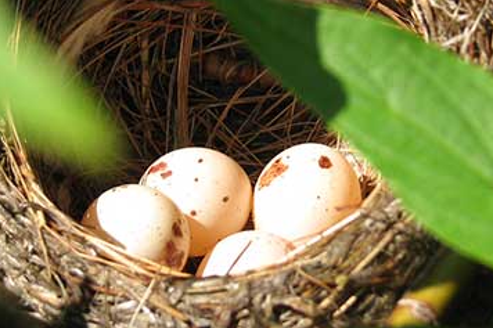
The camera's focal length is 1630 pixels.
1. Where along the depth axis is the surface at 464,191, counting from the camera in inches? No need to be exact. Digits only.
6
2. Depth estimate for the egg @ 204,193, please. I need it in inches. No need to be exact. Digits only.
9
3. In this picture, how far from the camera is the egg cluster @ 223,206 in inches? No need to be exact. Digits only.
9
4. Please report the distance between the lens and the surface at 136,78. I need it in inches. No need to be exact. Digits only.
11
